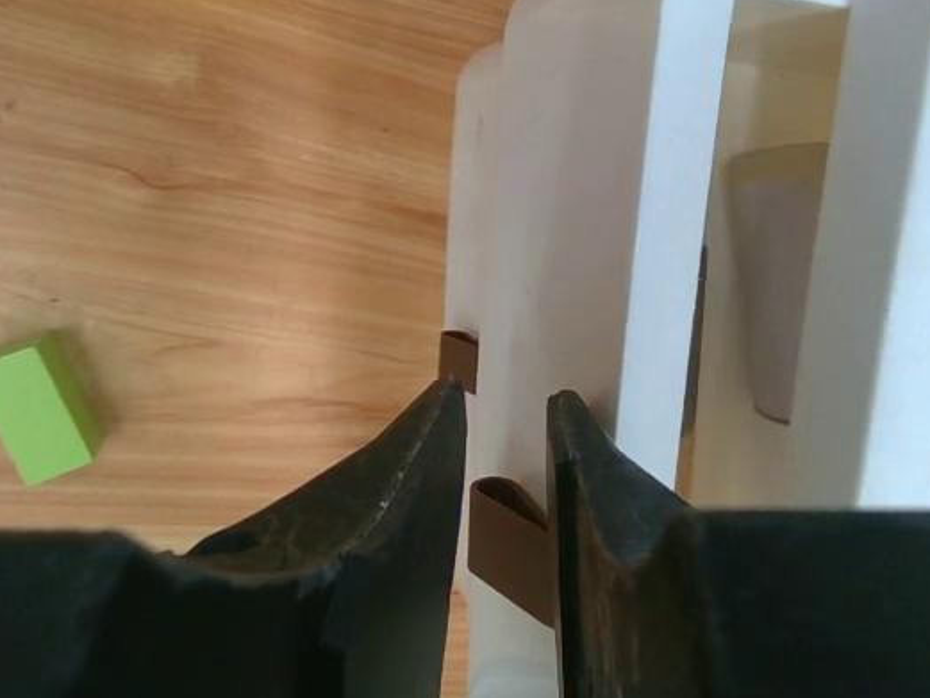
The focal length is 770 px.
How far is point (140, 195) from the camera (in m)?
0.301
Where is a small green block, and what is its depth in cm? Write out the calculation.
Pixel: (22, 379)
Edge pixels: (7, 346), (68, 469)
Size in pixels = sqrt((68 - 7)^2 + (469 - 346)^2) = 137 px
Physical size ≈ 5.1 cm
Depth = focal length * physical size / size in pixels = 770 * 5.1 / 137 = 28.7 cm
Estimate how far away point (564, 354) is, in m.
0.148
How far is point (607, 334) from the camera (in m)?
0.134
